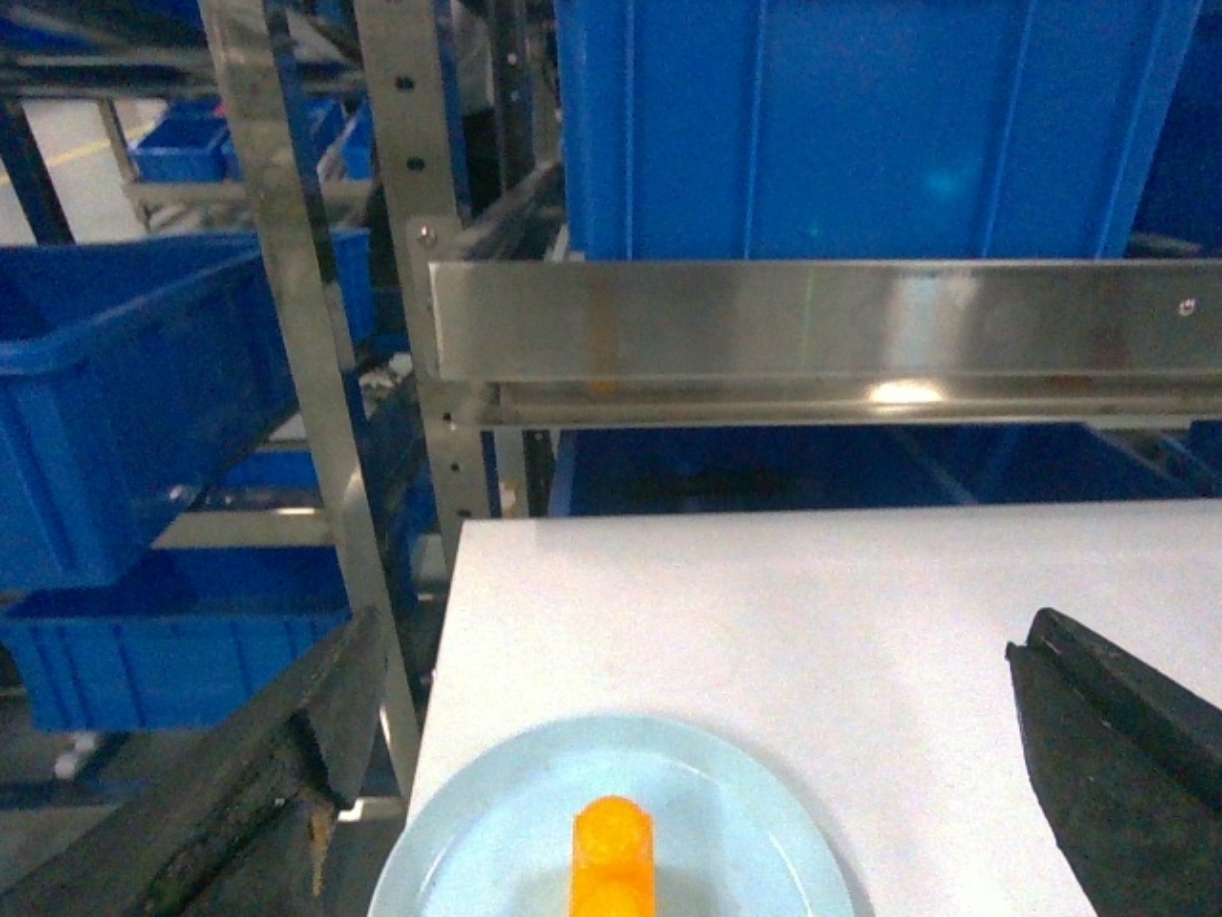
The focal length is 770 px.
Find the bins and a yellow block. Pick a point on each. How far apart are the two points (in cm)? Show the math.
Bins: pixel (115, 411), depth ≈ 52.2 cm
Yellow block: pixel (615, 860), depth ≈ 26.7 cm
Gap across the image ≈ 38.4 cm
Depth gap = 52.2 - 26.7 = 25.5 cm
Distance = √(gap across the image² + depth gap²) = √(38.4² + 25.5²) = 46.1 cm
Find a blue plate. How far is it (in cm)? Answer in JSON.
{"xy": [478, 849], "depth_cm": 32.5}
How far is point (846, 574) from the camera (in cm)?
47.6
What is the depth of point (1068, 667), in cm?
9.0
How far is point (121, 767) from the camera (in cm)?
97.2
